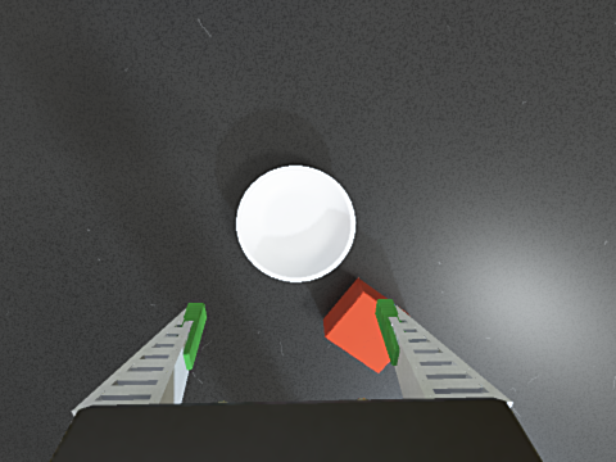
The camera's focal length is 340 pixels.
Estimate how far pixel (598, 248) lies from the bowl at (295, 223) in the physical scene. 23.1 centimeters
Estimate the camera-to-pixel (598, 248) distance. 27.1 centimeters
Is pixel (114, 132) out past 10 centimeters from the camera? Yes
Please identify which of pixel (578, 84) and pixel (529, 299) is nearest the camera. Pixel (578, 84)
